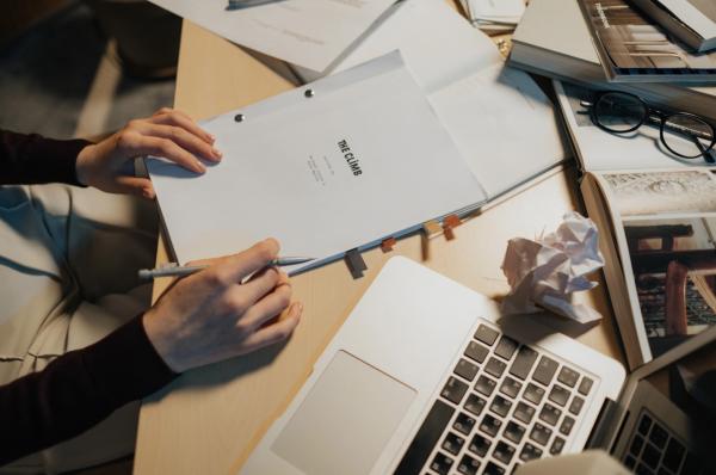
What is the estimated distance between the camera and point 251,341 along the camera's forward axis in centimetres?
53

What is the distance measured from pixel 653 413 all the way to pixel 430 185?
1.03ft

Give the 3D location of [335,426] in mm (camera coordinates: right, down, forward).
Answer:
(-20, 175, 494)

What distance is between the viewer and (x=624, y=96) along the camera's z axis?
0.68 m

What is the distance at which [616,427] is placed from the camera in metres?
0.47

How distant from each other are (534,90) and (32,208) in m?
0.69

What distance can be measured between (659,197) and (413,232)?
10.5 inches

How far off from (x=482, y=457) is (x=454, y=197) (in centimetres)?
28

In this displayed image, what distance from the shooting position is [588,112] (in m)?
0.67

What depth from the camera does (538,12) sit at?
2.35ft

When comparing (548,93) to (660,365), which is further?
(548,93)

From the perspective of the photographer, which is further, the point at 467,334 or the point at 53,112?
the point at 53,112

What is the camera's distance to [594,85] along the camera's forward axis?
27.0 inches

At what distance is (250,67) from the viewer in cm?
74

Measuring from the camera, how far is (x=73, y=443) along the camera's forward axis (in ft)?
2.05

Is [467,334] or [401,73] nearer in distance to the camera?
[467,334]

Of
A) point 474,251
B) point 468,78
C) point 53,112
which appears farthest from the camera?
point 53,112

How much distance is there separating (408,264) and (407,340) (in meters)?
0.09

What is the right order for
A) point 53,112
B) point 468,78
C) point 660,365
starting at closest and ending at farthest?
point 660,365 < point 468,78 < point 53,112

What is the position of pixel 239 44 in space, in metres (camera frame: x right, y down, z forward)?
(-0.17, -0.27, 0.75)

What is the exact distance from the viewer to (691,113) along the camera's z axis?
26.4 inches

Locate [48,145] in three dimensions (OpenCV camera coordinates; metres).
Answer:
(-0.42, -0.12, 0.72)

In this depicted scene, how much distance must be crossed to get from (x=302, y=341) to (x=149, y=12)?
42.3 inches
